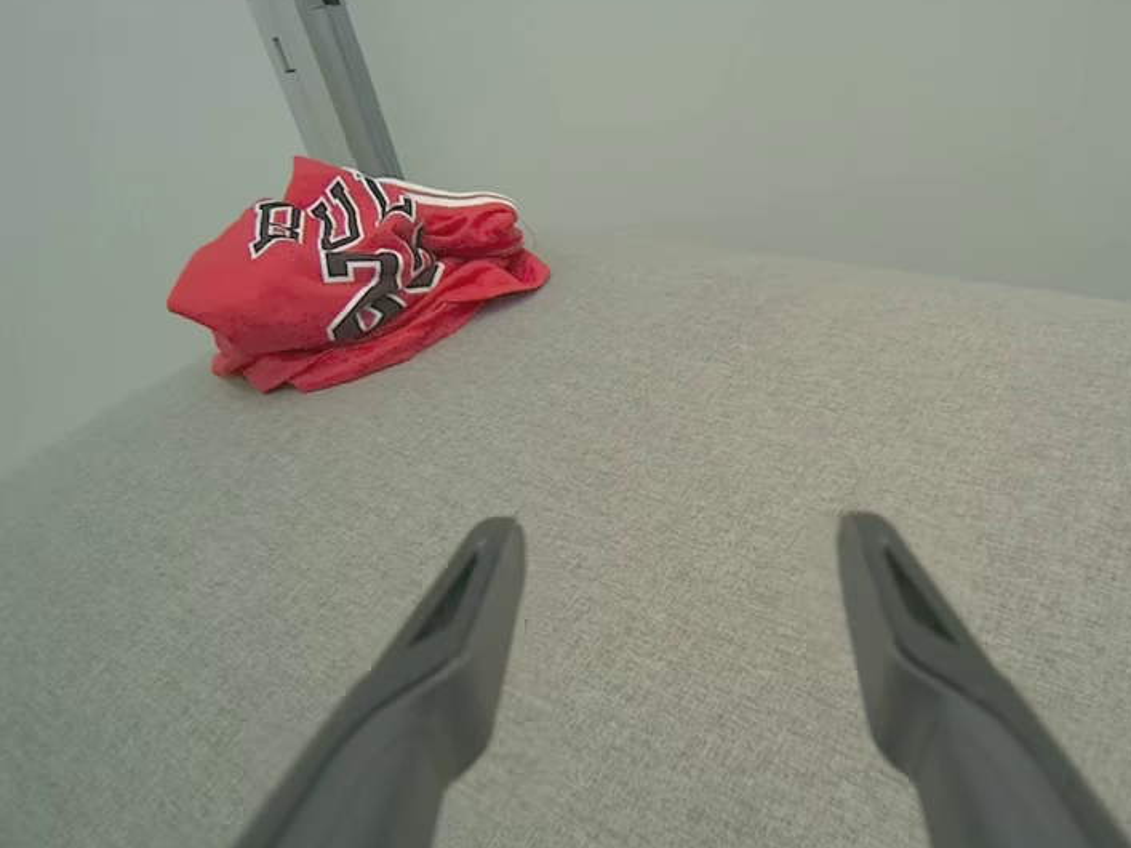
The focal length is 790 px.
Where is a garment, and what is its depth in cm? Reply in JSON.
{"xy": [354, 274], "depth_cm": 40.2}
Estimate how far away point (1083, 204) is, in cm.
62.7
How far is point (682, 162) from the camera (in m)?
0.809
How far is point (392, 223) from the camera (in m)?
0.417
